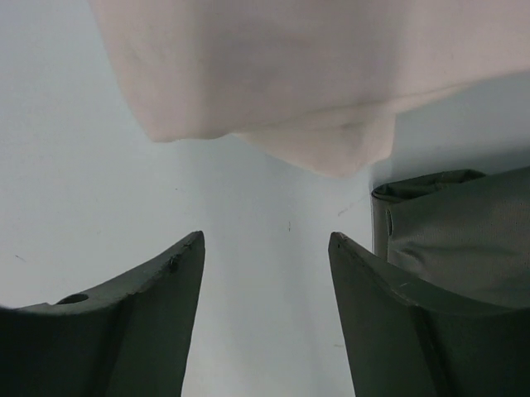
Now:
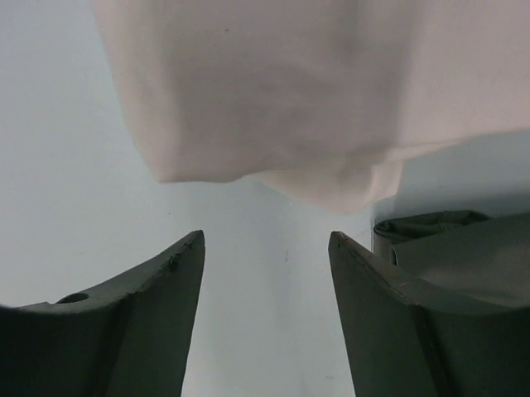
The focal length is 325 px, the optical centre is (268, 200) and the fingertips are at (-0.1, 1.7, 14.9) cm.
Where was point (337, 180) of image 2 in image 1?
[329, 141]
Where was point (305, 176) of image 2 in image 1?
[297, 137]
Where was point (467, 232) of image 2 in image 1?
[463, 190]
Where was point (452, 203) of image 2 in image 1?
[449, 163]
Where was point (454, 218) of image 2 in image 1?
[451, 178]
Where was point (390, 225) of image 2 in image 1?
[388, 188]
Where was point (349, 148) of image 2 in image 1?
[334, 102]
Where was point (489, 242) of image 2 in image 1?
[486, 199]
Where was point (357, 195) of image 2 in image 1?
[350, 156]
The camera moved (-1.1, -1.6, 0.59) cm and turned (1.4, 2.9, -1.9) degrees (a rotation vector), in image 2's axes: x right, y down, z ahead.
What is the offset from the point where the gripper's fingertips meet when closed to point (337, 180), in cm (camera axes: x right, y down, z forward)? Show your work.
In image 1: (329, 141)
Lens distortion: small
Corrected for the turn = (329, 141) rotated by (-1.4, -2.9, 1.9) degrees = (314, 151)
Shift in y = 151 − 180 = -29 px
Pixels from centre = 151 − 200 = -49 px
Depth = (focal length × move down − pixels from centre × move ahead) / shift = (325 × (-1.6) − (-49) × 0.59) / (-29) = (-520 − (-28.91)) / (-29) = -491.09 / (-29) = 16.9 cm
Right of the camera = (x − centre x) × depth / focal length = (337 − 268) × 16.9 / 325 = 3.6 cm
Down from the camera = (y − centre y) × depth / focal length = (180 − 200) × 16.9 / 325 = -1.0 cm
Offset = (right, down, depth) − fingertips = (3.6, -1.0, 16.9) − (-0.1, 1.7, 14.9) = (3.7, -2.7, 2.0) cm
Would the fingertips close on that exact spot? no
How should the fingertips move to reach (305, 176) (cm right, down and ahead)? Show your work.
In image 1: (297, 137)
Lens distortion: small
Corrected for the turn = (297, 137) rotated by (-1.4, -2.9, 1.9) degrees = (282, 146)
Shift in y = 146 − 176 = -30 px
Pixels from centre = 146 − 200 = -54 px
Depth = (focal length × move down − pixels from centre × move ahead) / shift = (325 × (-1.6) − (-54) × 0.59) / (-30) = (-520 − (-31.86)) / (-30) = -488.14 / (-30) = 16.3 cm
Right of the camera = (x − centre x) × depth / focal length = (305 − 268) × 16.3 / 325 = 1.9 cm
Down from the camera = (y − centre y) × depth / focal length = (176 − 200) × 16.3 / 325 = -1.2 cm
Offset = (right, down, depth) − fingertips = (1.9, -1.2, 16.3) − (-0.1, 1.7, 14.9) = (2.0, -2.9, 1.4) cm
Would the fingertips close on that exact spot? no
